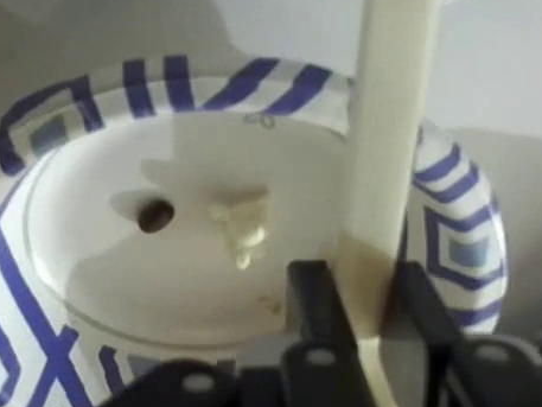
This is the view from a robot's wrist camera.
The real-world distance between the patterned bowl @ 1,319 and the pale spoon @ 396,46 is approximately 0.146 meters.
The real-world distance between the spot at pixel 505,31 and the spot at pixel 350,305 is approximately 0.086 meters.
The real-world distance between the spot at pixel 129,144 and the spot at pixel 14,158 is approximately 0.047 meters.
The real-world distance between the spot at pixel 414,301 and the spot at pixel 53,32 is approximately 0.106 meters.
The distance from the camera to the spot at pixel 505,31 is 0.211 meters.
